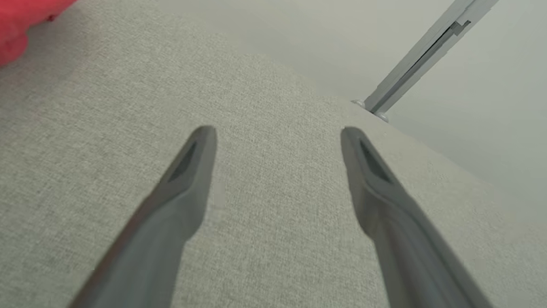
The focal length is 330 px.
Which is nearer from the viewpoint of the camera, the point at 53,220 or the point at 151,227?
the point at 151,227

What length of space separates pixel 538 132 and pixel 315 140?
0.711 m

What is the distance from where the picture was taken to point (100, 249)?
0.570ft

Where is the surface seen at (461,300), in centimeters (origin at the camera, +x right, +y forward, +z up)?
(3.2, 5.8, -2.5)

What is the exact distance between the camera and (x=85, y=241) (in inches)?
6.81

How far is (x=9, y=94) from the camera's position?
0.651 feet

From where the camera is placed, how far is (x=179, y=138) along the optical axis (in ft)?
0.779

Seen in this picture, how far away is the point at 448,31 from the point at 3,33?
0.700 m

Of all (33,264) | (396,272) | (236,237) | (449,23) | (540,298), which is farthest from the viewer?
(449,23)

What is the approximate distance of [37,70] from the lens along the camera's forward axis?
21.8 centimetres

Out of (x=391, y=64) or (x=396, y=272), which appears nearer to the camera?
(x=396, y=272)

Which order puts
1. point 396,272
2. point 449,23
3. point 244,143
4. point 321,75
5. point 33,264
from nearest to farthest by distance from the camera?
1. point 396,272
2. point 33,264
3. point 244,143
4. point 449,23
5. point 321,75

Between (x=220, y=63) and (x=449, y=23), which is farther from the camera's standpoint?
(x=449, y=23)

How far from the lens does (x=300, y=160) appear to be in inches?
11.15

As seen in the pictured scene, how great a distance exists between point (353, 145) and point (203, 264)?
0.134 metres

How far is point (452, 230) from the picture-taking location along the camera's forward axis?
1.074ft

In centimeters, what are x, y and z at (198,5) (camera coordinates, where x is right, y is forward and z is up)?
(-15.4, 65.8, 30.4)

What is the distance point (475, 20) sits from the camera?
23.57 inches

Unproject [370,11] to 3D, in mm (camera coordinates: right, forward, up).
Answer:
(190, 614, 278)

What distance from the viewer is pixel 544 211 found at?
0.874m

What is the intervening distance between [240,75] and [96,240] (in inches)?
8.21

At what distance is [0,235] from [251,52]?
0.962 feet
